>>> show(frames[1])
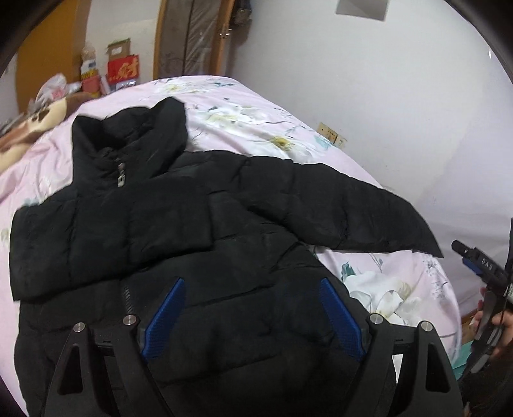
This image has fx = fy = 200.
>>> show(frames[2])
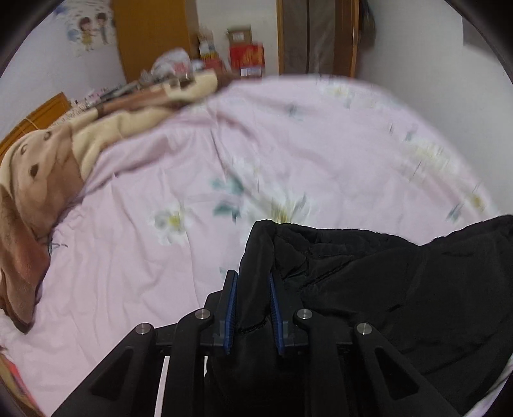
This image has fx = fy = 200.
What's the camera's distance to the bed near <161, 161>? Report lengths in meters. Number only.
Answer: 0.429
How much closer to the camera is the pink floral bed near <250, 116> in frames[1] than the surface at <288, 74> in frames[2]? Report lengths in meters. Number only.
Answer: 1.609
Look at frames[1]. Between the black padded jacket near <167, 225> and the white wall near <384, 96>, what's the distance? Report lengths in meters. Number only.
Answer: 1.126
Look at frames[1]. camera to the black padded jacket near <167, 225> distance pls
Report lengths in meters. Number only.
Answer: 0.234
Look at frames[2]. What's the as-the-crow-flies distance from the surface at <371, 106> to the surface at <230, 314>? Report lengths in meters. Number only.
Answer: 0.846
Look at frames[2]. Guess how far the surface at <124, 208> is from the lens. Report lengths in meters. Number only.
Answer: 0.338
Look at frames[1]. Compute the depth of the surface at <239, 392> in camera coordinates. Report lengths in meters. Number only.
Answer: 0.131
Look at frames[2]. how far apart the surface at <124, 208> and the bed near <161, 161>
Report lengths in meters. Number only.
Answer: 0.157
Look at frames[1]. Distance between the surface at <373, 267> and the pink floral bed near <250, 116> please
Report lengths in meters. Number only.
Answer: 0.451
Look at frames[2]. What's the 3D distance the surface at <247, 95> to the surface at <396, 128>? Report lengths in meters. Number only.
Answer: 0.550
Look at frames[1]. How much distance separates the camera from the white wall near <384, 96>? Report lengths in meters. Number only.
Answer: 0.694
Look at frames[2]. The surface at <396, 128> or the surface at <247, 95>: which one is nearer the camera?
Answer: surface at <396, 128>
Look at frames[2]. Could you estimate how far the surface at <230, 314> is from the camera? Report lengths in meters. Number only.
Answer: 0.080
